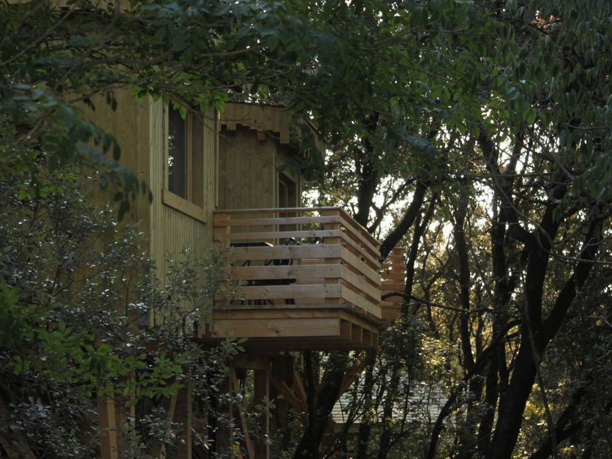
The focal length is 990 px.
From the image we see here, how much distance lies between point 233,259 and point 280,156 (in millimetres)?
4851

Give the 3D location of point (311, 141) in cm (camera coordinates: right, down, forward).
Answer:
(3, -54, 605)

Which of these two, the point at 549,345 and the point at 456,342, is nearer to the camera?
the point at 549,345

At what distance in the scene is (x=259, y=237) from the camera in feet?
39.3

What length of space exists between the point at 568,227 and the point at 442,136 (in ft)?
22.8

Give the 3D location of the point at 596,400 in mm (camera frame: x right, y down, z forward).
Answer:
(5305, 3122, 18179)

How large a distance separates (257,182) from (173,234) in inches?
141

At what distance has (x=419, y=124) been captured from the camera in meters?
7.23

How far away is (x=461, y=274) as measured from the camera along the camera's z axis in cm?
2298

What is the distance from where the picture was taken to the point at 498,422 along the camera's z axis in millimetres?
17237

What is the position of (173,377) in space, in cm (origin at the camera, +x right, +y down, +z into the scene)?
(-133, 149, 993)

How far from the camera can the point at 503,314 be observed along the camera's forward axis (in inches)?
780

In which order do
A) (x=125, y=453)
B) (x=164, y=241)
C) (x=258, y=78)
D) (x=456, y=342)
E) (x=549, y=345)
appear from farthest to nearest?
(x=456, y=342), (x=549, y=345), (x=164, y=241), (x=125, y=453), (x=258, y=78)

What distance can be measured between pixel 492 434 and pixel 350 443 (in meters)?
3.28

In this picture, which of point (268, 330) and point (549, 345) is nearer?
point (268, 330)

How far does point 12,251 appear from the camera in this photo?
7.18m

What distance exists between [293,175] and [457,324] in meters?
22.4

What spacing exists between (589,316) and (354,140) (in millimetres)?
11544

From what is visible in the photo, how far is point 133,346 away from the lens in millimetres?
7765

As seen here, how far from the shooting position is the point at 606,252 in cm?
1863

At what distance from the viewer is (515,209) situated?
1279cm

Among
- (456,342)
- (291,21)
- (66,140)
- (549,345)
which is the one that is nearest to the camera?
(66,140)
